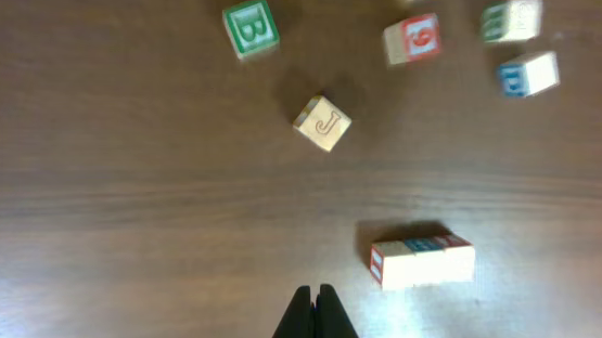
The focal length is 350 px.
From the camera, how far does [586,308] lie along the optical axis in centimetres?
40.1

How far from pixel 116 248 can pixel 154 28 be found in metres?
0.169

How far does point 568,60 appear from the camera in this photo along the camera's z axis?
330 millimetres

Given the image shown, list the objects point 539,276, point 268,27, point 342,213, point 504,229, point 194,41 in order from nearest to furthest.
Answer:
point 268,27, point 194,41, point 342,213, point 504,229, point 539,276

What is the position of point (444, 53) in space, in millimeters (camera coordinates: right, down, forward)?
(125, -101, 303)

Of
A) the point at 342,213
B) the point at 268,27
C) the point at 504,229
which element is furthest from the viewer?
the point at 504,229

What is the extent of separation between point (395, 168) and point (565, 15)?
218 mm

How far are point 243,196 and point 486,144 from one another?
233 mm

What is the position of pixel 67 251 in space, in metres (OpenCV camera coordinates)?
(-0.178, 0.064, 0.275)

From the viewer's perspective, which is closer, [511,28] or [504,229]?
[511,28]

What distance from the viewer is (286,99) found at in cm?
28.5

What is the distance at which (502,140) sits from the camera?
0.332 m

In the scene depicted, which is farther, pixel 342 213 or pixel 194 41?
pixel 342 213

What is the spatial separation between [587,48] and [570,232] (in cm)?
19.5

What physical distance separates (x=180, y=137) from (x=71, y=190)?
0.088 metres

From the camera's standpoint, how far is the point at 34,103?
0.826 ft

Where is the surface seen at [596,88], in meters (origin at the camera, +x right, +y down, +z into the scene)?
(0.300, -0.083, 0.342)

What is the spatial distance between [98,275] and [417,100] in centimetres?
30.1

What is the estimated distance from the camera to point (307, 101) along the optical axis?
0.945 feet

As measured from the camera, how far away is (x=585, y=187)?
14.33 inches

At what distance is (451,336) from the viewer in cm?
36.7

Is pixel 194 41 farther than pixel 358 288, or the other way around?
pixel 358 288

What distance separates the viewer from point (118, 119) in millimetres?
264
